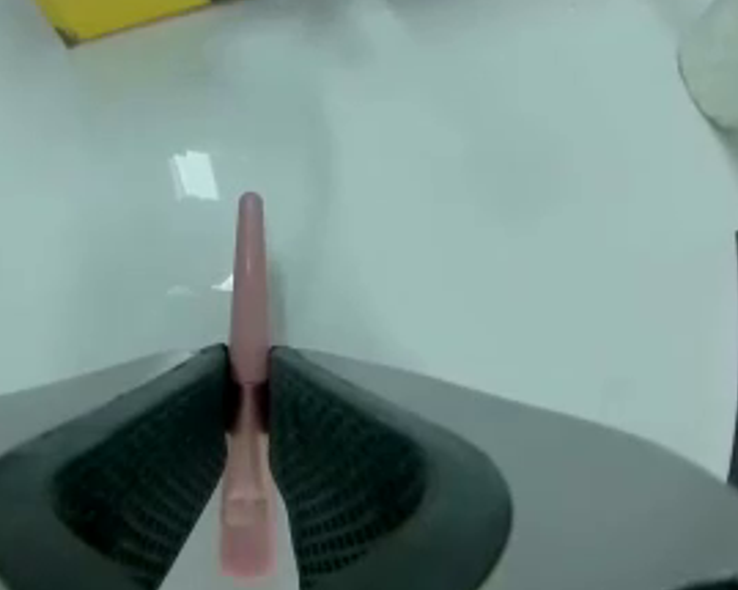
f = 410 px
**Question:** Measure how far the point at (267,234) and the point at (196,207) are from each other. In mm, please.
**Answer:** 28 mm.

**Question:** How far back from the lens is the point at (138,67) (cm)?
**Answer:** 13.1 cm.

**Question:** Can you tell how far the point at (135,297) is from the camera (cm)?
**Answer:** 13.1 cm.

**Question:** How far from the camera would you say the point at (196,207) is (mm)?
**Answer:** 136 mm.

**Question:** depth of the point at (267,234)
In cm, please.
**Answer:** 14.3 cm.

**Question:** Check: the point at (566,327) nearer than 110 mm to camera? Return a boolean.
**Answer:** False

